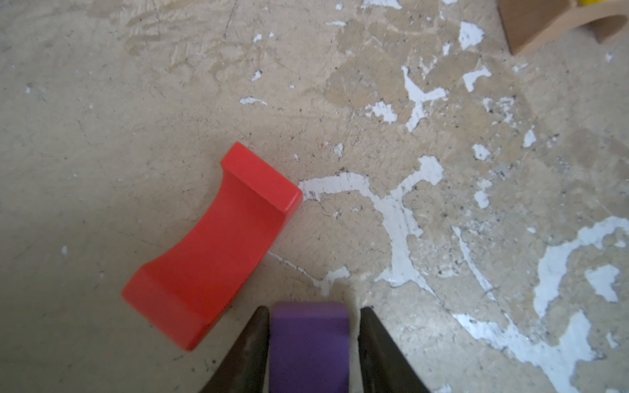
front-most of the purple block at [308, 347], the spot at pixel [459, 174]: the purple block at [308, 347]
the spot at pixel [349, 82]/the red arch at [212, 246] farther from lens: the spot at pixel [349, 82]
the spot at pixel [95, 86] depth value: 11.4 centimetres
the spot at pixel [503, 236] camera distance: 11.1 centimetres
